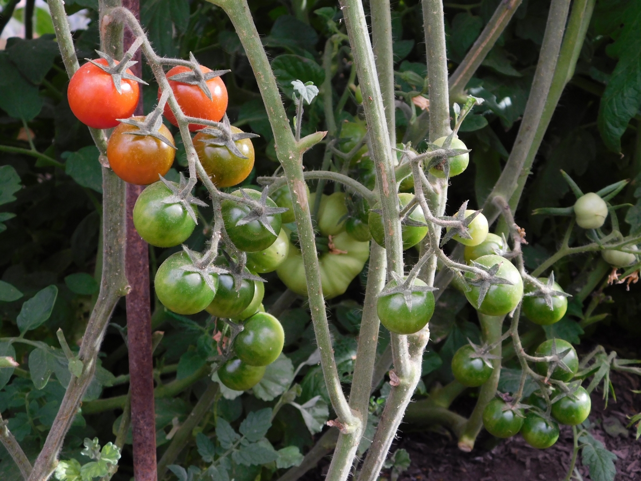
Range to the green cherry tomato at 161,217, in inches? 13.3 in.
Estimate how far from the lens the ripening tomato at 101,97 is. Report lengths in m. 0.340 m.
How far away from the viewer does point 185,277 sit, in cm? 34.3 cm.
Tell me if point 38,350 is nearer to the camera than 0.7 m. Yes.
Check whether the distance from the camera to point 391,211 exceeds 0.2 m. Yes.
